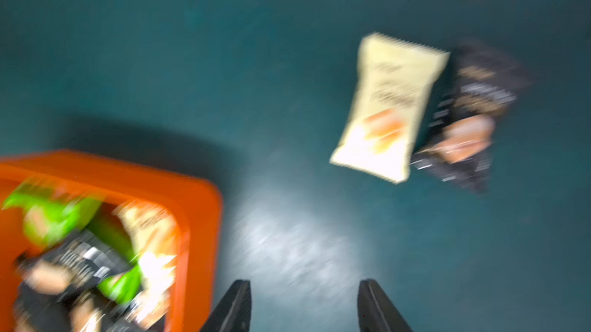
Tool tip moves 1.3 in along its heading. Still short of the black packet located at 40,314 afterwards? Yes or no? yes
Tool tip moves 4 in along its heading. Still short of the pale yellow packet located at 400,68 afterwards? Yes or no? yes
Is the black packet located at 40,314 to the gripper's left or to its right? left
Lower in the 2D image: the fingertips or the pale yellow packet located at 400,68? the fingertips
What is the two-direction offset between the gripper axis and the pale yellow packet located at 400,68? 76 mm to the right / 63 mm up
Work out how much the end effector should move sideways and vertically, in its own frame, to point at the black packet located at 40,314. 214 mm to the left / 115 mm down
